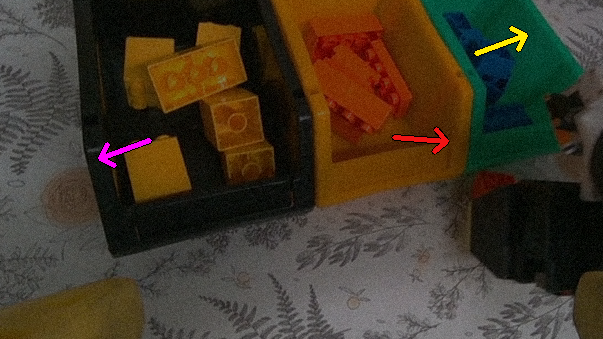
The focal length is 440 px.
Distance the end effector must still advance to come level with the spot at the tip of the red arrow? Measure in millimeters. 223
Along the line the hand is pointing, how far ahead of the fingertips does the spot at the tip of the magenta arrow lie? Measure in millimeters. 120
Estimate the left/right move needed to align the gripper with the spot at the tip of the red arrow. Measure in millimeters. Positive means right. 70
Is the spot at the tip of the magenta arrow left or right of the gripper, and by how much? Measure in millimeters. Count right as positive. -127
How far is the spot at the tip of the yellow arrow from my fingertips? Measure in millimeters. 364
